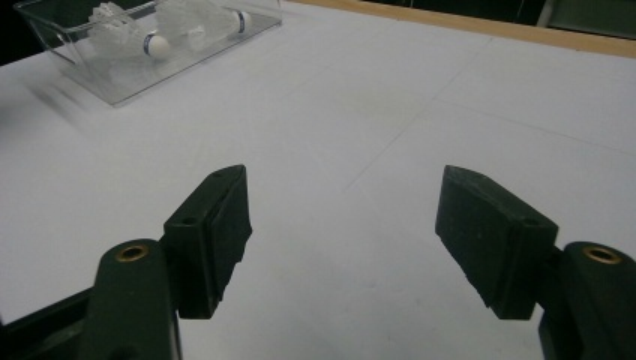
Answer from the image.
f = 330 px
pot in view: no
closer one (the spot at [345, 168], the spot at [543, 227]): spot at [543, 227]
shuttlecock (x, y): [155, 44]
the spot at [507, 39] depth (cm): 34.0
